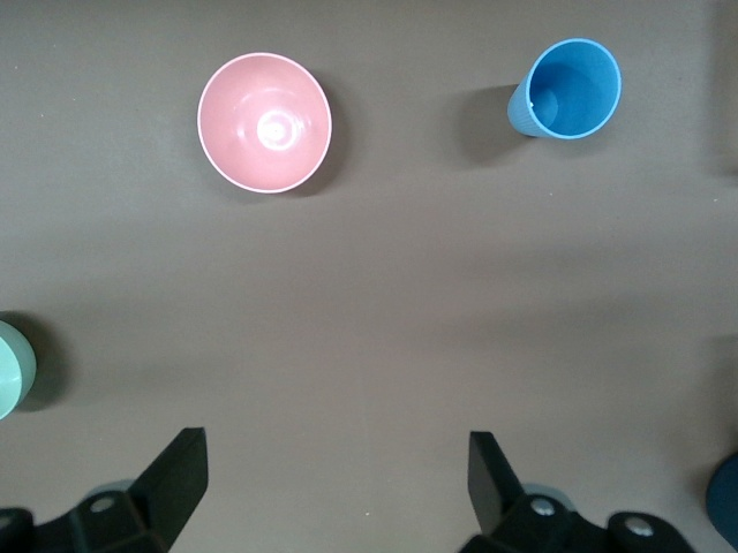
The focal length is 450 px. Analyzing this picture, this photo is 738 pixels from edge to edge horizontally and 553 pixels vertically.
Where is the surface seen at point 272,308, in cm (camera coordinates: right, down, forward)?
(-12.0, 3.6, 54.2)

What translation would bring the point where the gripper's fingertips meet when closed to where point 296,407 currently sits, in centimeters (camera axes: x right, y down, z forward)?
(-8.5, 10.5, 40.4)

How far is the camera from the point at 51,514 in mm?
608

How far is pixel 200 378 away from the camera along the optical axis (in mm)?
563

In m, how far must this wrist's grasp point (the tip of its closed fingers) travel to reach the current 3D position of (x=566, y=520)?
0.084

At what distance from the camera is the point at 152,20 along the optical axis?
481mm

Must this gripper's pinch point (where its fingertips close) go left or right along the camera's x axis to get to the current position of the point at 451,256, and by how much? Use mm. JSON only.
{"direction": "right", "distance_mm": 104}

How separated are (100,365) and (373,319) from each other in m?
0.352

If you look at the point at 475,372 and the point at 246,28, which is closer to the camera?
the point at 246,28

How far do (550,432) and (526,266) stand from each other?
0.221 metres

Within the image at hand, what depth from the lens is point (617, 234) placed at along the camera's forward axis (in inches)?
20.33

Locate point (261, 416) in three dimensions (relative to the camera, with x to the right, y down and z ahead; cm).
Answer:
(-14.2, 17.8, 57.2)

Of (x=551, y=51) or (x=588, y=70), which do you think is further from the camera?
(x=588, y=70)

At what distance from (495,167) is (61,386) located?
0.605 m

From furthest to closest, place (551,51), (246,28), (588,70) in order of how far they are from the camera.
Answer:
(246,28) > (588,70) > (551,51)

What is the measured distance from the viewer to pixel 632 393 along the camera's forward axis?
0.555 meters

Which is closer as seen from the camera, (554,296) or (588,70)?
(588,70)

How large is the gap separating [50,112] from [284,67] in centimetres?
28.4

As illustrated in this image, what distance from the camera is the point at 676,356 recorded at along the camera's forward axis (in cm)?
54.5

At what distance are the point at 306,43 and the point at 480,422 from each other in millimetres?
494

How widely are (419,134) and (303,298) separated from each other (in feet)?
0.766

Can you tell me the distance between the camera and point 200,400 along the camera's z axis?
22.40 inches

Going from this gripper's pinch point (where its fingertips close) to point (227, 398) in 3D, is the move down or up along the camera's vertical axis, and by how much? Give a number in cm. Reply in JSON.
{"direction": "down", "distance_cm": 9.3}

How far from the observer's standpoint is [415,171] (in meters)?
0.507

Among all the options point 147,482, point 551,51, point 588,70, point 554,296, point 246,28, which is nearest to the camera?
point 147,482

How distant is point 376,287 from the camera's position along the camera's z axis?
1.754 ft

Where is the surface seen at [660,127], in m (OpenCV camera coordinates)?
(0.321, -0.168, 0.492)
